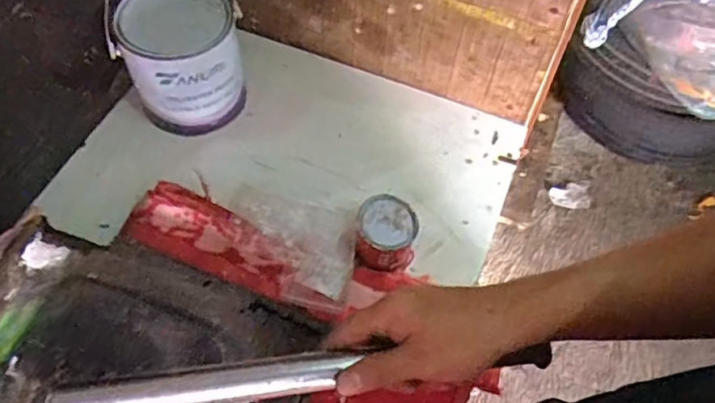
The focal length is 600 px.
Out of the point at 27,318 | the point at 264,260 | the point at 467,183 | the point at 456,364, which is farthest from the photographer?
the point at 467,183

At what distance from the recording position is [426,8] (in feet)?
2.61

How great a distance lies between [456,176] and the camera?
2.756 ft

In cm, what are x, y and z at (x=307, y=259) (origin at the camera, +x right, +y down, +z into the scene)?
(-5.9, 6.9, 71.8)

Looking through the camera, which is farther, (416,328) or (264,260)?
(264,260)

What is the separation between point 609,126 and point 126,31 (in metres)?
1.34

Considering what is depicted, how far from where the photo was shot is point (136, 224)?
710 mm

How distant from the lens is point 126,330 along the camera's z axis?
2.012 ft

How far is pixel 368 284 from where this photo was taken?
732 mm

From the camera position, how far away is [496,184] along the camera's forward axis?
83.1cm

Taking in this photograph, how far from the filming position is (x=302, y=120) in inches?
34.00

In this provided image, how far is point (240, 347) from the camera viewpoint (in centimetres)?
62.6

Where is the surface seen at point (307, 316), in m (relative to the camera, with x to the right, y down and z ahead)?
(-0.054, 0.124, 0.651)

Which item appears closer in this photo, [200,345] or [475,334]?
[475,334]

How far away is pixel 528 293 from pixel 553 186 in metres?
1.30

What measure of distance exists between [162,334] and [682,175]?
1.54 metres

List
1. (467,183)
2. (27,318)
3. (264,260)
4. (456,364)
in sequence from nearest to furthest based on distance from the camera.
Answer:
(456,364)
(27,318)
(264,260)
(467,183)

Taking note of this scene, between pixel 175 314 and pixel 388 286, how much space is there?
24.7 cm

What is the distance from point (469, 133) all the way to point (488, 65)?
102mm

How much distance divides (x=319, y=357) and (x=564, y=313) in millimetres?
165

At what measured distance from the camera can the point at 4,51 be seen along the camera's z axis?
0.75 meters

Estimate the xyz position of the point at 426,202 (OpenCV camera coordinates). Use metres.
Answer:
(0.093, 0.002, 0.813)

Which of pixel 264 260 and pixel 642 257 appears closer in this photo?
pixel 642 257
